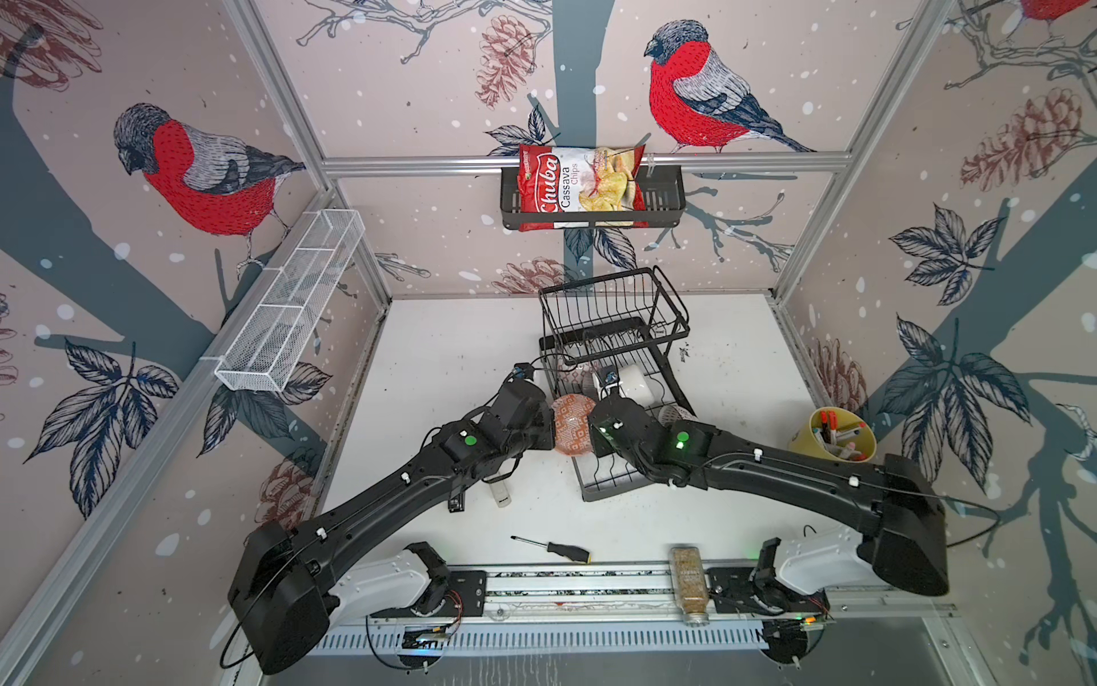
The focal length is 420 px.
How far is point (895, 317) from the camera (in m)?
0.830
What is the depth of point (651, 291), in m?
0.940
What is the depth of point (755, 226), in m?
1.109
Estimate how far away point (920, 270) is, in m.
0.771
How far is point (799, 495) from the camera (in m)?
0.465
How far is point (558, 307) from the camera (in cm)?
89.6
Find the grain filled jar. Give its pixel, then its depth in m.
(688, 584), 0.713 m
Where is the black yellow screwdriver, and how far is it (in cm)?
(581, 555), 77.4 cm
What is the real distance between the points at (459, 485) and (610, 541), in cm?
41.7
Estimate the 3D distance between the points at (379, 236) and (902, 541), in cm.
116.6
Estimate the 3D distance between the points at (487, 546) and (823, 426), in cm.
70.8
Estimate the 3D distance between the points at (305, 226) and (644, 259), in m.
0.842
